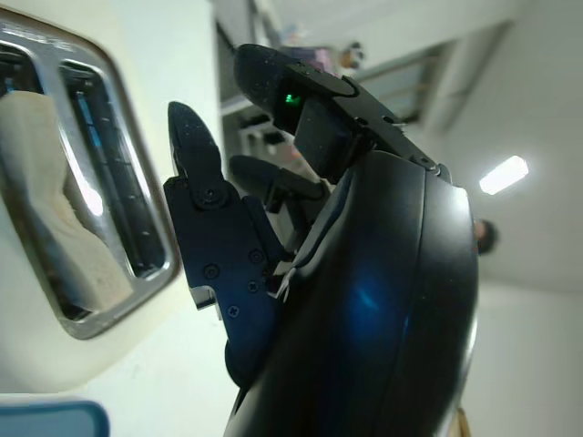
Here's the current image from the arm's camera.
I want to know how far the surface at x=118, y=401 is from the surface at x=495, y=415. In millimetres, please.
Close to 3339mm.
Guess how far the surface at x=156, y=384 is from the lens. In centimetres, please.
The depth is 34.7cm.
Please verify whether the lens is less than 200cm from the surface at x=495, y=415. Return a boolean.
False
